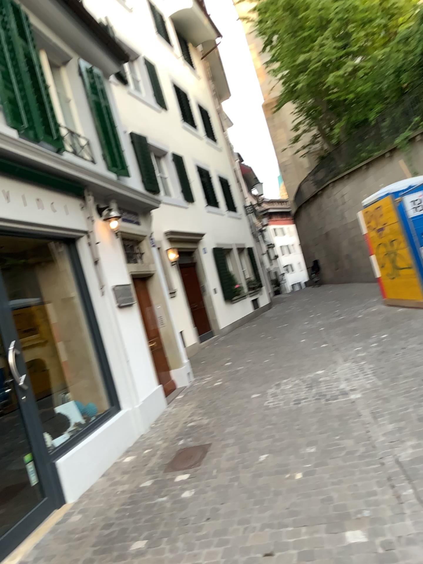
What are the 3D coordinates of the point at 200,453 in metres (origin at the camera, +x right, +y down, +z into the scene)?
(-0.11, 1.56, 4.21)

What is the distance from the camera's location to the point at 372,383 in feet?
16.1

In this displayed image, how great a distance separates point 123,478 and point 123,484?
0.49 feet

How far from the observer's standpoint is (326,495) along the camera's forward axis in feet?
9.58

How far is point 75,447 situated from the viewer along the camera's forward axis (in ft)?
14.0

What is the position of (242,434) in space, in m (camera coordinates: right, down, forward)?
(0.28, 1.45, 4.43)

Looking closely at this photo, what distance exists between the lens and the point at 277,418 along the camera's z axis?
15.1 feet

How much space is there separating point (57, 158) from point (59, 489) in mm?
3060

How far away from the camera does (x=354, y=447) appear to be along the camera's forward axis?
350 cm

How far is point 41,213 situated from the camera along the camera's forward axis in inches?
179

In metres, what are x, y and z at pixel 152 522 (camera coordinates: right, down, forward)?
(-0.41, 1.64, 3.18)

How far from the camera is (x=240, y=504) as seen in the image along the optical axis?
3105 millimetres

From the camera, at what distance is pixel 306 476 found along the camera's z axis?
10.7ft

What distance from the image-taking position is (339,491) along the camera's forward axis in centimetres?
293
